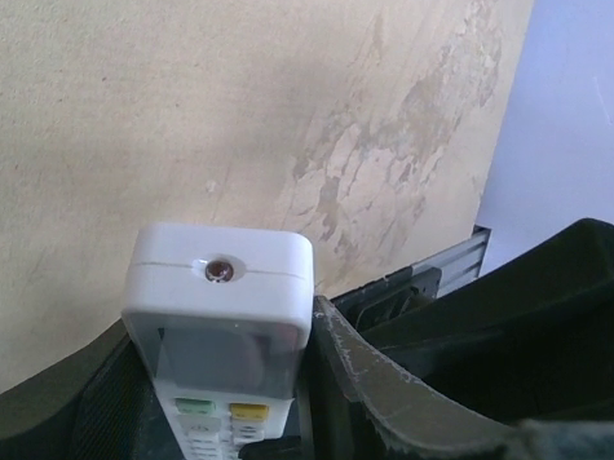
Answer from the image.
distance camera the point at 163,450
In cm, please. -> 29.6 centimetres
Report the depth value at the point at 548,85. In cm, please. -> 71.2 centimetres
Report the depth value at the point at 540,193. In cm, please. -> 73.6 centimetres
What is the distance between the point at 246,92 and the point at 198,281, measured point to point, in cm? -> 18.7 centimetres
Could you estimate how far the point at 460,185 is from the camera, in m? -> 0.626 metres
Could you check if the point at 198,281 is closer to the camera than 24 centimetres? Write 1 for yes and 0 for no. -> 1
